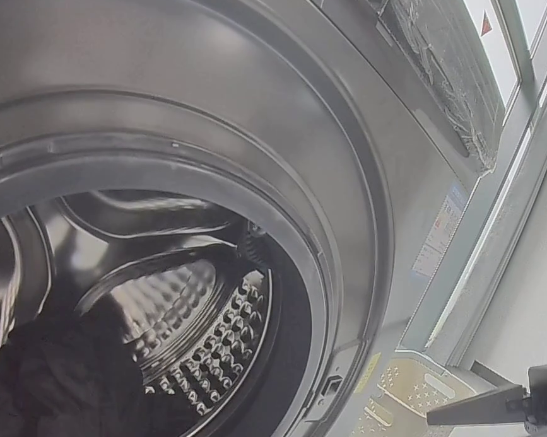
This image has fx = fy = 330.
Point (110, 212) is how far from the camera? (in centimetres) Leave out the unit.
40.6
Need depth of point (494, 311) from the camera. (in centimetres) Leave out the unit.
182.7
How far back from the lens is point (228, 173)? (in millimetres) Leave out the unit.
171
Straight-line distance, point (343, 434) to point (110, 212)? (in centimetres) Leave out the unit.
40.0
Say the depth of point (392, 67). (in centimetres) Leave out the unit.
19.7
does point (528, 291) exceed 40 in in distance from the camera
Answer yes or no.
yes
